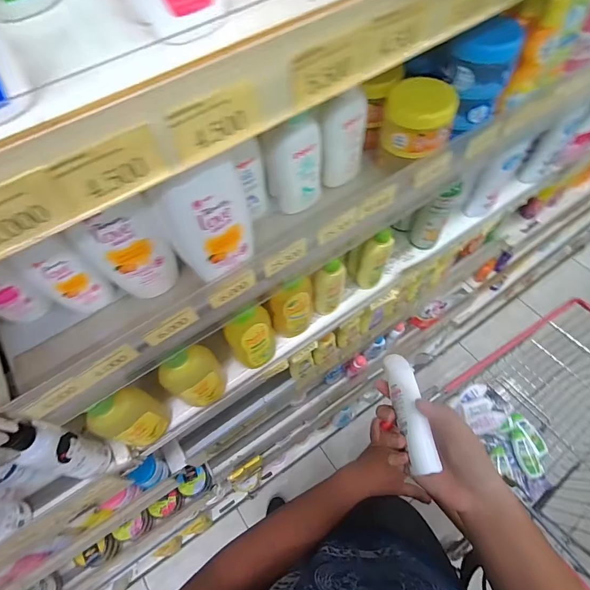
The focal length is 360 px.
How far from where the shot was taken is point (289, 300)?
47.1cm

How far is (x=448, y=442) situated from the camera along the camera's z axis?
1.109 ft

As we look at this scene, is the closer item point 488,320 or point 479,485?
point 479,485

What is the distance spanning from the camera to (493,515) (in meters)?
0.325

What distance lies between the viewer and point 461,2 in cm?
24.0

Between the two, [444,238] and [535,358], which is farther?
[535,358]

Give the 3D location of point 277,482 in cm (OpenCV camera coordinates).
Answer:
(-7.1, 76.9, 140.4)

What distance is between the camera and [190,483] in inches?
32.72

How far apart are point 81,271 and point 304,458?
4.378 feet

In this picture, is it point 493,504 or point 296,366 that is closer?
point 493,504

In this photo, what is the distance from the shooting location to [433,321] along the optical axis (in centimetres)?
99.7

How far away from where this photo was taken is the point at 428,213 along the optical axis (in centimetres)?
57.1

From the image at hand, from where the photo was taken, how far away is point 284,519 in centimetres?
47.5

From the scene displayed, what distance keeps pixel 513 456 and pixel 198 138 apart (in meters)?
1.164

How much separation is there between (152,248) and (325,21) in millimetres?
219

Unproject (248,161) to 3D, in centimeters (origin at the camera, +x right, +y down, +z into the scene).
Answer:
(-4.5, -12.7, 35.6)

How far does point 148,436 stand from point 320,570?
0.871 feet

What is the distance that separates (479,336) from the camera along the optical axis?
1.641 m

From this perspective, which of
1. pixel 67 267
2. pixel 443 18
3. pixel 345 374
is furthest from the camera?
pixel 345 374

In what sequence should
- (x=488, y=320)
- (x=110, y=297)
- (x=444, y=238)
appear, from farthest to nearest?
(x=488, y=320), (x=444, y=238), (x=110, y=297)

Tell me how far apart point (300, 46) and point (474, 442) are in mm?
341

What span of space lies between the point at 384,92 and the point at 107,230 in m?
0.316

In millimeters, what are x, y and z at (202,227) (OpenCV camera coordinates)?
(-74, -53, 287)
